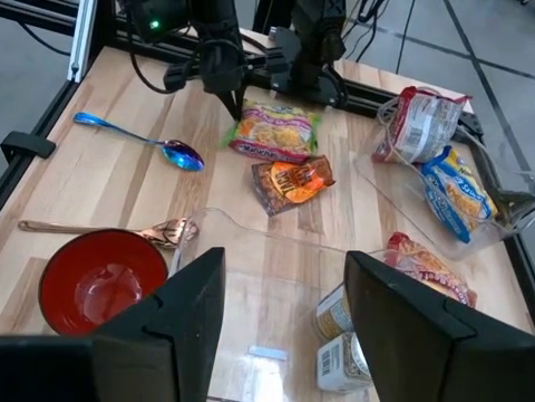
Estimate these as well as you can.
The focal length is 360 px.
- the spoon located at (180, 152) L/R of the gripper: left
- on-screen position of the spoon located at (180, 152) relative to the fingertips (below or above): above
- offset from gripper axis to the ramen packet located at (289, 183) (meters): right by 0.04, down by 0.11
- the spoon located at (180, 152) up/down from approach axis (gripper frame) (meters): down by 0.06
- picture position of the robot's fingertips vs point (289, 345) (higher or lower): higher
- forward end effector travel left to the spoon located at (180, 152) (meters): 0.41
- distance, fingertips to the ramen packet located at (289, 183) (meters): 0.43
